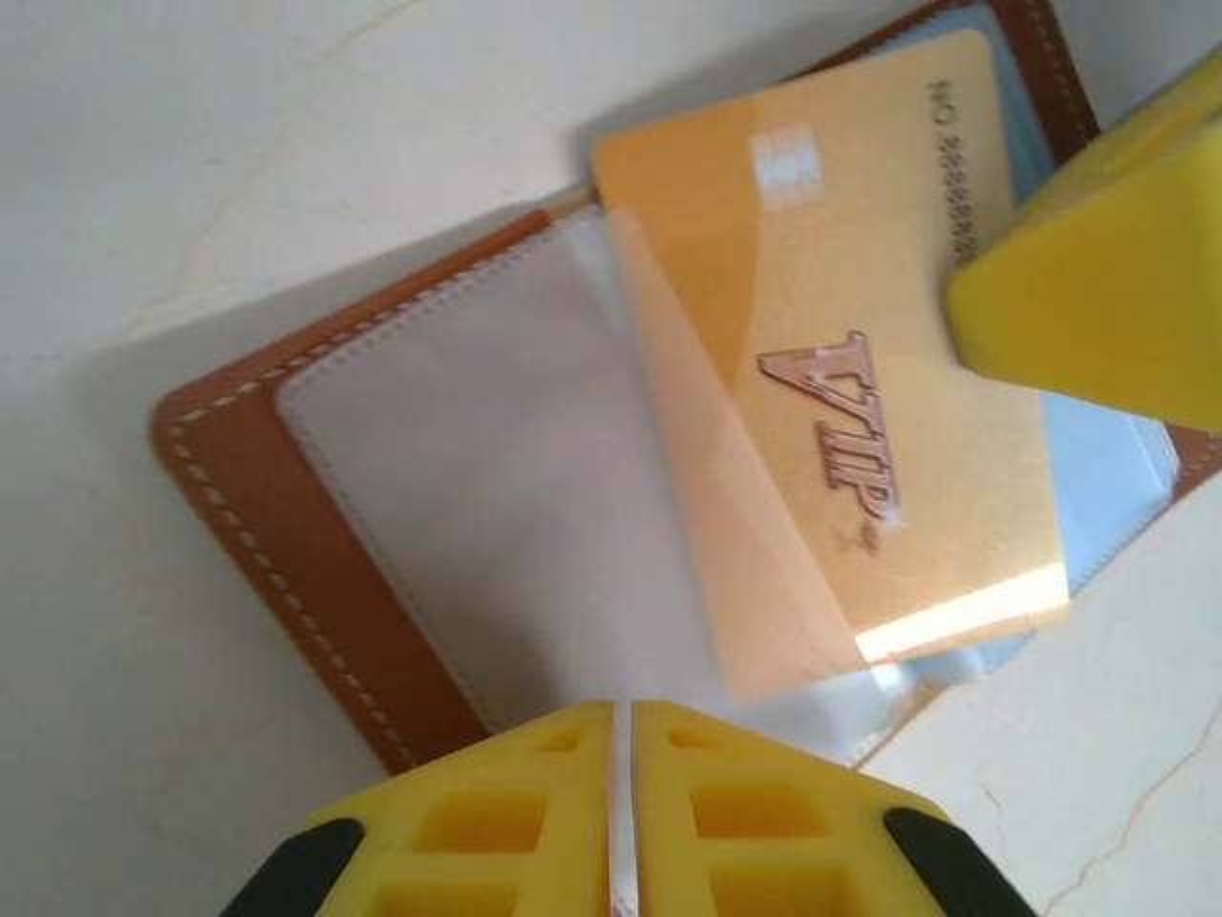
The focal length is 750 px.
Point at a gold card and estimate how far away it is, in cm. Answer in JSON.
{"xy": [863, 482], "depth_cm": 11.1}
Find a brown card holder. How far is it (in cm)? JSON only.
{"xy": [222, 440], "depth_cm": 9.3}
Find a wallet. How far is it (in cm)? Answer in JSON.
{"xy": [270, 440], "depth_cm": 9.5}
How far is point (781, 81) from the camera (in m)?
0.125
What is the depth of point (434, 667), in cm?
10.2
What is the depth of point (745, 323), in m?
0.107
